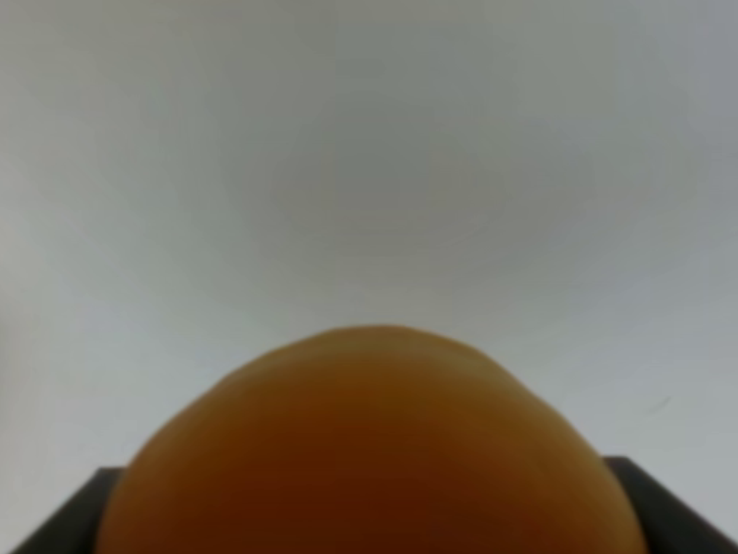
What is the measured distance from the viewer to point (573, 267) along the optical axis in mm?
210

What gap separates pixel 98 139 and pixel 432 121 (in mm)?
75

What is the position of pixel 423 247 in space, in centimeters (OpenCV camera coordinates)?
(1.3, -0.7, 20.7)

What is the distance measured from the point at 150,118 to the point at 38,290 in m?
0.049

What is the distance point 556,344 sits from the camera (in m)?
0.216

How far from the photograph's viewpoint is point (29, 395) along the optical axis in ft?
0.699

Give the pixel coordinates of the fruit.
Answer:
(372, 490)

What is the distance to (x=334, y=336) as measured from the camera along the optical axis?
0.696ft

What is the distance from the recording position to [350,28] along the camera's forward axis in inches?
7.57

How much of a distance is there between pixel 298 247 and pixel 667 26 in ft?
0.309

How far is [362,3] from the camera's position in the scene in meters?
0.191

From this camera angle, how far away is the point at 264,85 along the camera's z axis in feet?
0.639

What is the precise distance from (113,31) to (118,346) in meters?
0.073

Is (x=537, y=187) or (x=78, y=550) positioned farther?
(x=537, y=187)

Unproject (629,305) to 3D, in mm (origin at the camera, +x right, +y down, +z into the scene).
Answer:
(62, 7, 214)

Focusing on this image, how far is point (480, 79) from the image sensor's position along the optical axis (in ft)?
0.646

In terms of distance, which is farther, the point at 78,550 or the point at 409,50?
the point at 409,50

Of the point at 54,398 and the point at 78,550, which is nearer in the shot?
the point at 78,550
